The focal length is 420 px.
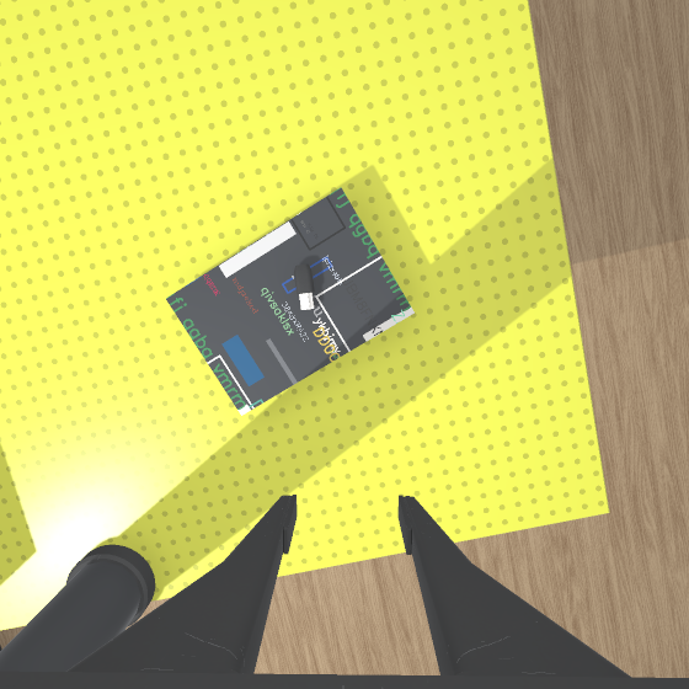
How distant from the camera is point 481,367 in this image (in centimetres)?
42.9

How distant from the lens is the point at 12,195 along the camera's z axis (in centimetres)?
41.9

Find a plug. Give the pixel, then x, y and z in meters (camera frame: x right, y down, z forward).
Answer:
[304,286], at (-0.036, -0.053, 0.379)

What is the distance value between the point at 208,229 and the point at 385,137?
0.640 ft

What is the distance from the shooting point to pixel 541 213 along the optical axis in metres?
0.409

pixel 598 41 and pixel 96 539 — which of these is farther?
pixel 598 41

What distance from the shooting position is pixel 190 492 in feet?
1.491

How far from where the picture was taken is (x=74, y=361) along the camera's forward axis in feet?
1.441

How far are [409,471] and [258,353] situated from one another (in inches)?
7.91

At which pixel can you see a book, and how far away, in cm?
(268,314), 39.5 cm

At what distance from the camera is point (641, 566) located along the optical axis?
1.127m

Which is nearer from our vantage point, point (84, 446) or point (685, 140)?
point (84, 446)

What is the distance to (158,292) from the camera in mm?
428

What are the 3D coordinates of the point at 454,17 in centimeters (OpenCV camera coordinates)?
(10.2, -30.3, 38.9)

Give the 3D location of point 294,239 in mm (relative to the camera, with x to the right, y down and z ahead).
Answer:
(-46, -97, 386)

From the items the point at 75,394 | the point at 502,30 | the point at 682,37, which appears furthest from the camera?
the point at 682,37

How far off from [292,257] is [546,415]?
303mm

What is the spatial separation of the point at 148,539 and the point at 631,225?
1180mm

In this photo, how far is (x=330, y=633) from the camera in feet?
3.853
